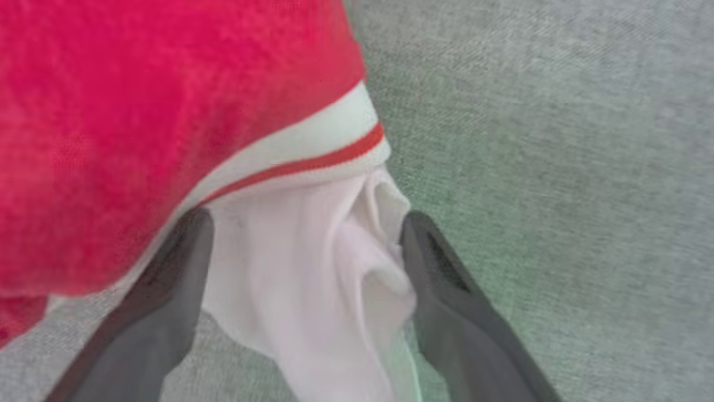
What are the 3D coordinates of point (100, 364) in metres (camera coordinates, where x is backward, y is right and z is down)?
(-0.067, -0.036, 0.023)

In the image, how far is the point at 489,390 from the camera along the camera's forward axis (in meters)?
0.07

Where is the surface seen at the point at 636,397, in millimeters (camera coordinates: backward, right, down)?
(-146, 76, 53)

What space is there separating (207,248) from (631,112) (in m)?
0.11

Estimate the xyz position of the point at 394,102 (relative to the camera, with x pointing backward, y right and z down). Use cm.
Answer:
(-12.2, 1.0, -2.5)

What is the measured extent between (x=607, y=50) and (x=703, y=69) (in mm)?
28

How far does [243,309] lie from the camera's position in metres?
0.11

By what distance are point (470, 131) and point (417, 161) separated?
1.6 cm

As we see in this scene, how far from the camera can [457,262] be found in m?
0.09

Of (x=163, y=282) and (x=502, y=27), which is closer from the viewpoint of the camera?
(x=163, y=282)

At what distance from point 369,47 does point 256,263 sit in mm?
60

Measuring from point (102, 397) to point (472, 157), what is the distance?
0.319 feet

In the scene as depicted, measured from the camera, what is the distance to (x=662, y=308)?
5.59 inches

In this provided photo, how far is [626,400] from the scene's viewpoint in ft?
0.48

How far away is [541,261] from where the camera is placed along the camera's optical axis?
135mm

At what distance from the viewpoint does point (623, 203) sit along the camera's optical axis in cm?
13.6

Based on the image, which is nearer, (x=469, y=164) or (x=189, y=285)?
(x=189, y=285)

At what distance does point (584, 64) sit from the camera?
5.05 inches

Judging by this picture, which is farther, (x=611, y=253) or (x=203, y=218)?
(x=611, y=253)

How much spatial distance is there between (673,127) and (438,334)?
0.313 ft

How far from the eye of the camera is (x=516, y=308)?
0.446 feet
